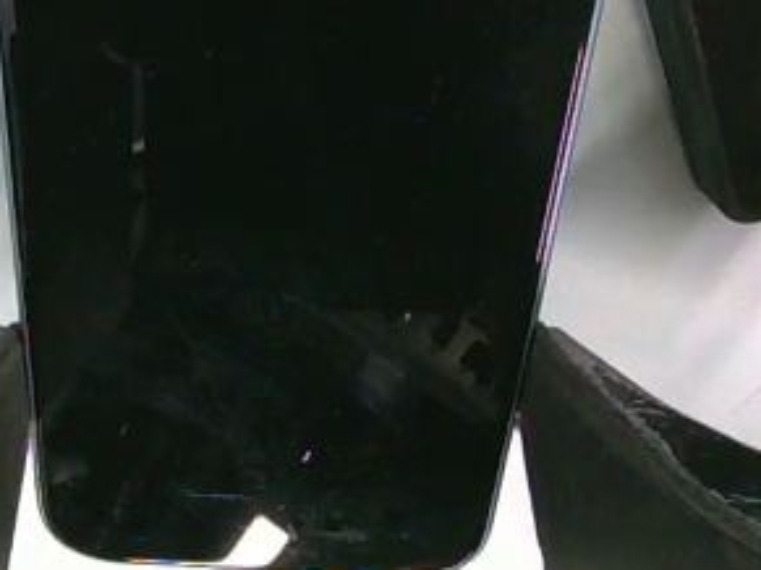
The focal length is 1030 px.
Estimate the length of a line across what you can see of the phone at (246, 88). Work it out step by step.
Physical size ≈ 6.4 cm
Endpoints: (9, 88), (579, 88)
Size in pixels = 579 - 9 = 570 px
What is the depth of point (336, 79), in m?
0.12
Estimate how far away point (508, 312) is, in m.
0.14
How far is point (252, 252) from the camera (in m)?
0.13
